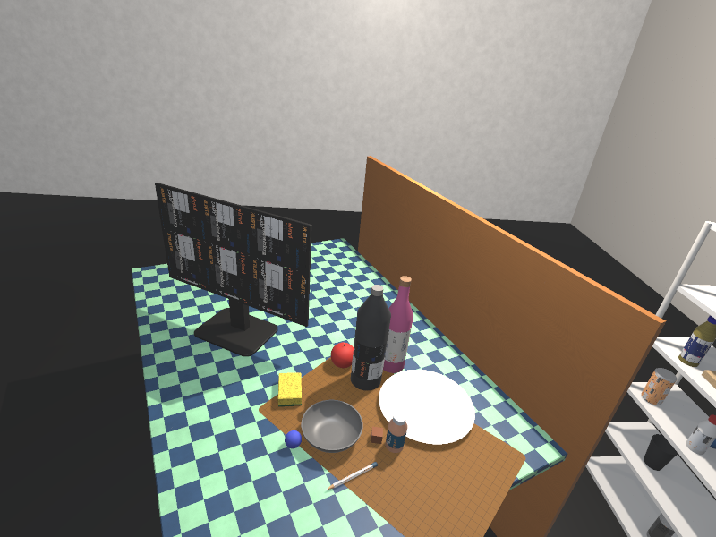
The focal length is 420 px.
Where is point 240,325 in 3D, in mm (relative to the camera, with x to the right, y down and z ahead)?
(-371, 179, 1323)

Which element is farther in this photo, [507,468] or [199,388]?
[199,388]

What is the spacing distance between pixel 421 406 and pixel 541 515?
0.561m

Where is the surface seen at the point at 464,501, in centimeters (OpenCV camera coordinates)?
(23.2, 50.5, 90.8)

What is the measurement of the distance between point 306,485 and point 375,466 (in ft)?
0.524

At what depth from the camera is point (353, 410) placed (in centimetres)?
105.2

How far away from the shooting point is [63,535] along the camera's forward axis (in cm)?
136.5

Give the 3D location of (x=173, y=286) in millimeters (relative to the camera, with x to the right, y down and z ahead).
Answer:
(-671, 67, 1523)

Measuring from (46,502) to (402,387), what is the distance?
4.336 feet

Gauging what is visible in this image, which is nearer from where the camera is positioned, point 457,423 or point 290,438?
point 290,438

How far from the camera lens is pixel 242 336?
130.5 centimetres

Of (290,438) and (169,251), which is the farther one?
(169,251)

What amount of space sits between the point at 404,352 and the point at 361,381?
152 millimetres

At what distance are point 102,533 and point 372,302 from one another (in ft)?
4.018

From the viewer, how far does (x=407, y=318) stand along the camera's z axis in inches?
45.11

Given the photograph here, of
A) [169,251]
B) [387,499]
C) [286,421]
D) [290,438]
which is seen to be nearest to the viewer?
[387,499]

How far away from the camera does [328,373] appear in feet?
3.966

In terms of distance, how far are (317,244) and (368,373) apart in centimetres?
90.3

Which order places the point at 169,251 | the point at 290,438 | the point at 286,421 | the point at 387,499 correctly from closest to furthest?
the point at 387,499 < the point at 290,438 < the point at 286,421 < the point at 169,251

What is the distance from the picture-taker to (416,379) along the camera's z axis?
1.203m

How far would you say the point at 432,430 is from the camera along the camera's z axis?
1.061 meters

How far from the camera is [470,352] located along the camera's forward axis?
1.449 meters

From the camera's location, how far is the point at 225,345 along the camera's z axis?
49.55 inches
